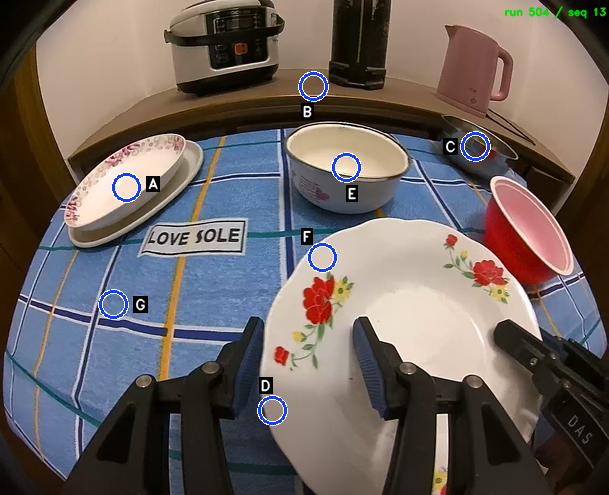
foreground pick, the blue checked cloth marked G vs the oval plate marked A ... blue checked cloth
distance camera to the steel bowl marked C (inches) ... 8.0
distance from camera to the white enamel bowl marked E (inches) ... 8.5
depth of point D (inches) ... 3.1
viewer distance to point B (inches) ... 12.9
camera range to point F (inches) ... 5.1
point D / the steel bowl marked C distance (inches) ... 12.7
